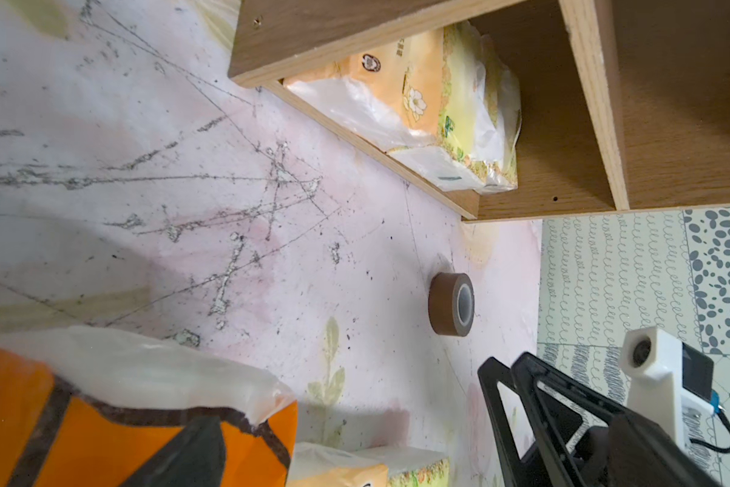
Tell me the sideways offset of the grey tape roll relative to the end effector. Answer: Centering the tool tip on the grey tape roll calls for a sideways translation of 34 mm right.
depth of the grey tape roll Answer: The distance from the camera to the grey tape roll comes out to 377 mm.
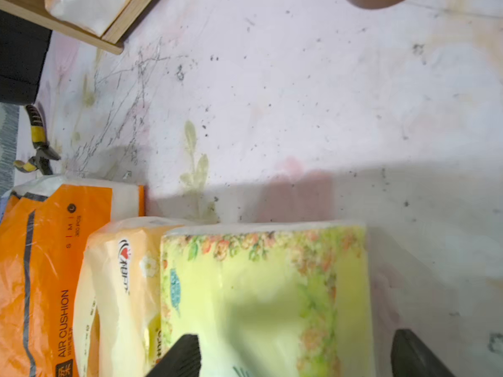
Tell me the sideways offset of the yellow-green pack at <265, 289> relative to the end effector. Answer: Centering the tool tip on the yellow-green pack at <265, 289> calls for a sideways translation of 10 mm left.
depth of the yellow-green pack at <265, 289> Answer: The distance from the camera to the yellow-green pack at <265, 289> comes out to 95 mm.
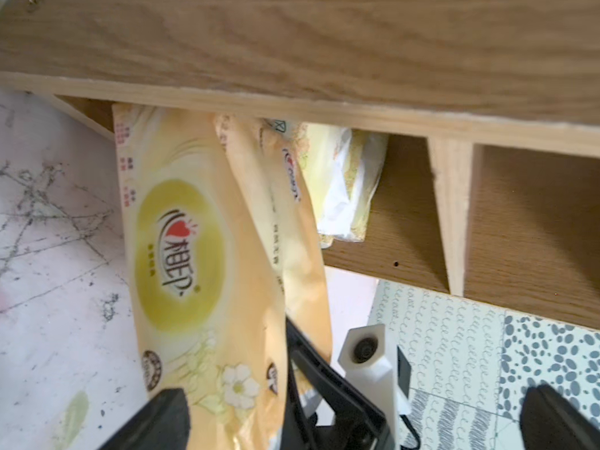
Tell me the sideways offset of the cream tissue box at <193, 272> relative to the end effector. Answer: Centering the tool tip on the cream tissue box at <193, 272> calls for a sideways translation of 53 mm left.
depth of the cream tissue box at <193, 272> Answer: The distance from the camera to the cream tissue box at <193, 272> comes out to 126 mm.
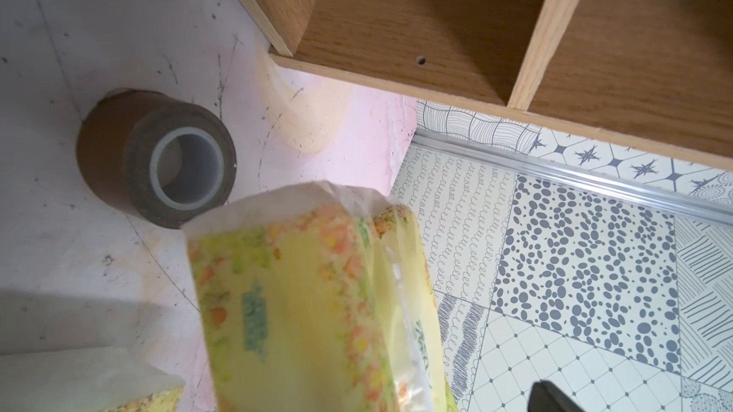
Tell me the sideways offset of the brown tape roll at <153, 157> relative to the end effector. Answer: Centering the tool tip on the brown tape roll at <153, 157> calls for a sideways translation of 105 mm left.
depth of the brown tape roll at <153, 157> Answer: The distance from the camera to the brown tape roll at <153, 157> comes out to 120 mm.
